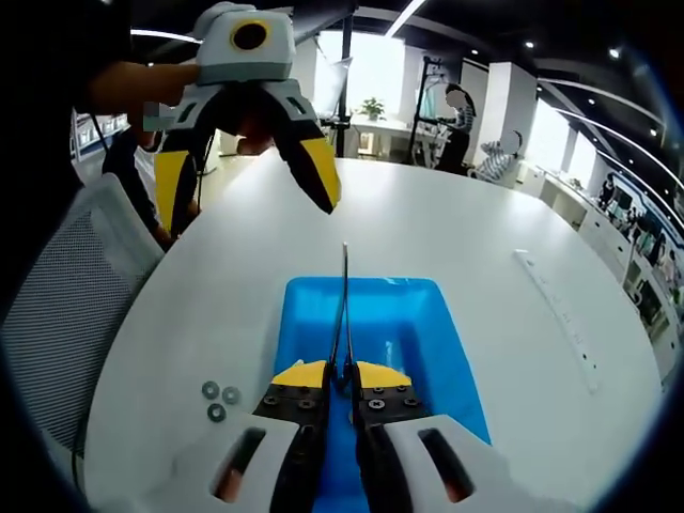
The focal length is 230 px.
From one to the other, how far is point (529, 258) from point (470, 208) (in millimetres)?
183

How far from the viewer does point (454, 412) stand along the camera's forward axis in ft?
0.374

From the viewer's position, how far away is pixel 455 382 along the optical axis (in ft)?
0.407

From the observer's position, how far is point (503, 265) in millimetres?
296

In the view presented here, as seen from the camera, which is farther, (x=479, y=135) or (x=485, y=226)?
(x=479, y=135)

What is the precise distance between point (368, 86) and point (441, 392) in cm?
404.3

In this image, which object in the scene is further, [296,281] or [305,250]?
[305,250]

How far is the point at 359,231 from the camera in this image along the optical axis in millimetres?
330

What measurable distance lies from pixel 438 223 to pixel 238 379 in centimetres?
37.7

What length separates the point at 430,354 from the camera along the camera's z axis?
16.3cm

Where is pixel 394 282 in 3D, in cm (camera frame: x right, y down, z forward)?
(4.2, 1.7, 18.0)

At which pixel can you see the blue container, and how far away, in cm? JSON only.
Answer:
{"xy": [412, 321], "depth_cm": 19.6}

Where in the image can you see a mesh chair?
[53,342]

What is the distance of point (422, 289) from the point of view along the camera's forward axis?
182mm

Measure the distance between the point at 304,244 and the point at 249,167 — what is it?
0.417 meters

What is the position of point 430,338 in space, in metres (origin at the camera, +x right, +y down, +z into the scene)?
(0.071, 0.063, 0.168)

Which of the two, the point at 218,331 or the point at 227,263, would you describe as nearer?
the point at 218,331

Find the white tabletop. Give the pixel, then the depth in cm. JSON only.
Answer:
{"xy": [449, 230], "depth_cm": 36.1}

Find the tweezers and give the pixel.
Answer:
(344,310)

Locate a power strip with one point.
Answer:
(560, 313)

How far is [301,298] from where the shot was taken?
0.576ft

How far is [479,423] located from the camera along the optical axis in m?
0.089
